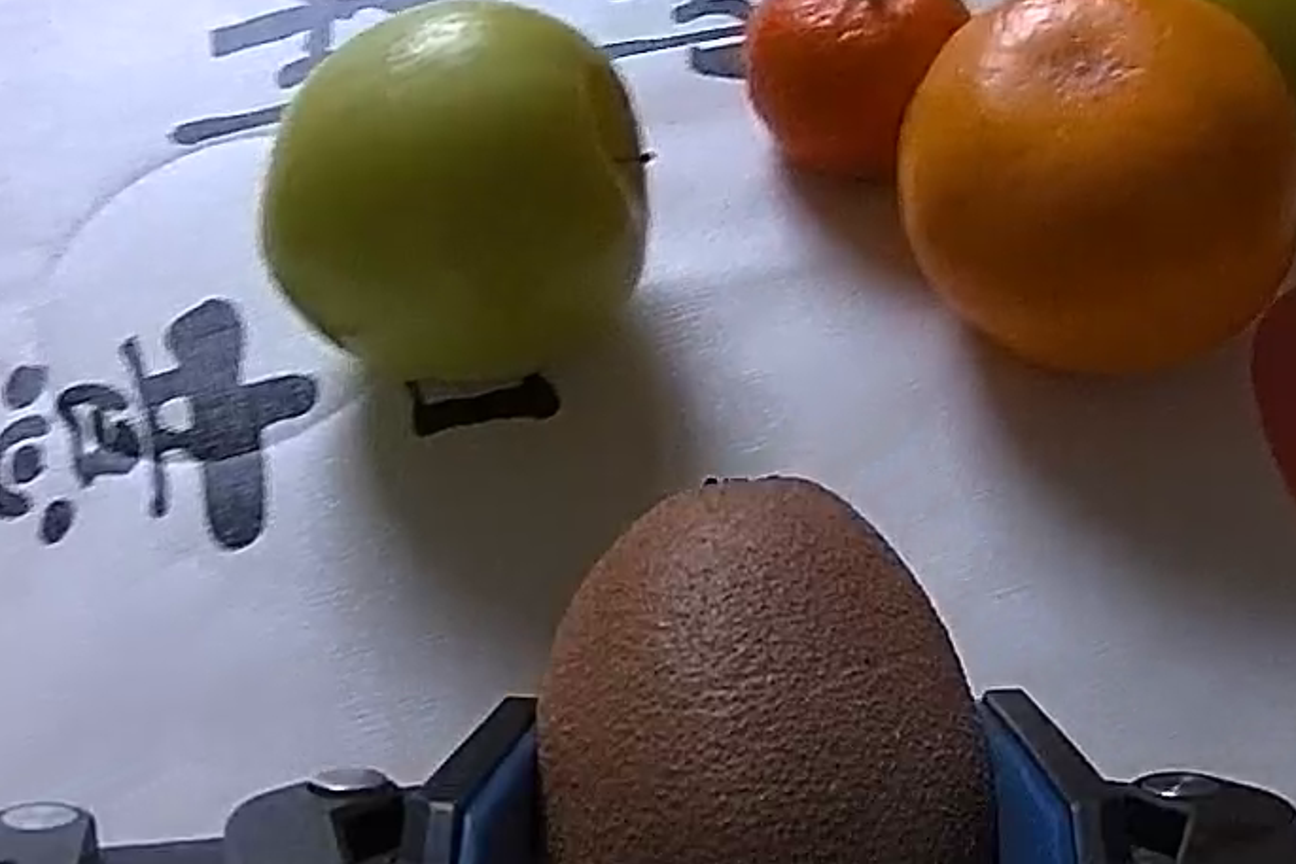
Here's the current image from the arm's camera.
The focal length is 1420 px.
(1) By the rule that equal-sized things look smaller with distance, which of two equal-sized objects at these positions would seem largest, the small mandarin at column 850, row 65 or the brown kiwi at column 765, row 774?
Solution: the brown kiwi
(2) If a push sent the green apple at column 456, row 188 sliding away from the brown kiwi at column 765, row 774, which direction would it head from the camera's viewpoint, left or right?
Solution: left
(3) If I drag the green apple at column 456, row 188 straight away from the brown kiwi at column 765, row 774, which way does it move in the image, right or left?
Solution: left
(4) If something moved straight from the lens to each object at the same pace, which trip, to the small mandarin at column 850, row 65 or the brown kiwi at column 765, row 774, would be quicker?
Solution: the brown kiwi
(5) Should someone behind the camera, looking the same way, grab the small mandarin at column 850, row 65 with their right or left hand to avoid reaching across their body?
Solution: right
